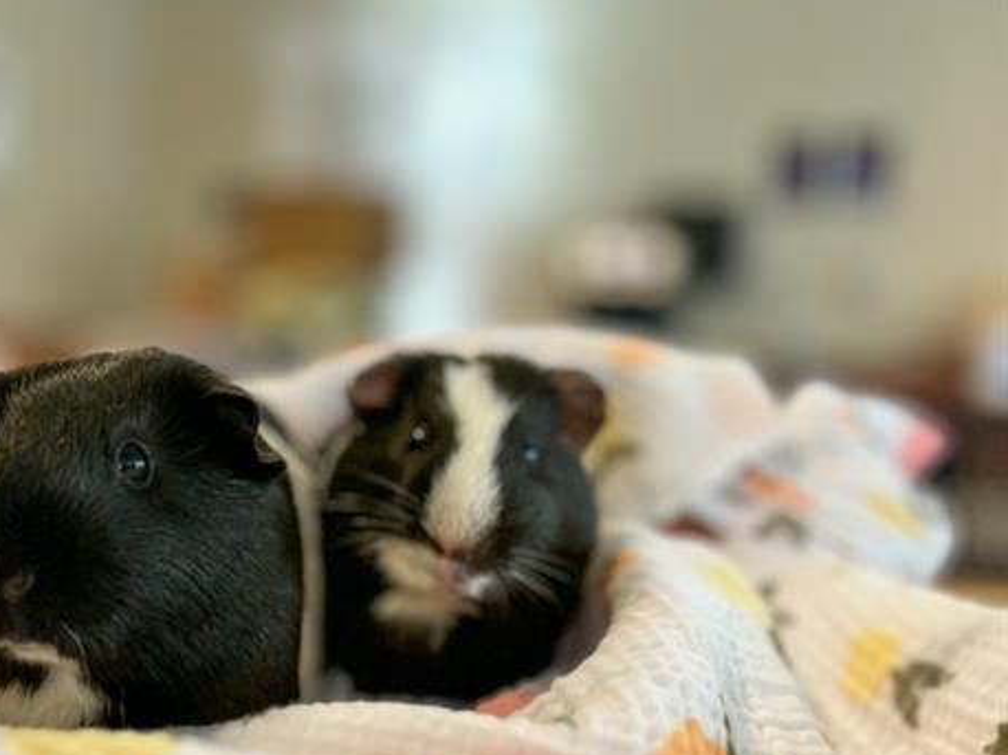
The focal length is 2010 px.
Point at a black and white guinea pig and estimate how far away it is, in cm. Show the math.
Pixel: (113, 549)
Edges: (113, 720), (117, 355)
Apparent span = √((117 − 113)² + (720 − 355)²) = 365 px
True span ≈ 10.0 cm
Depth = focal length × true span ÷ apparent span = 2010 × 10.0 ÷ 365 = 55.1 cm
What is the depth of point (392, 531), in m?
0.64
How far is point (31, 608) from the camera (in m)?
0.52
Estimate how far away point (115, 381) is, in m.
0.57
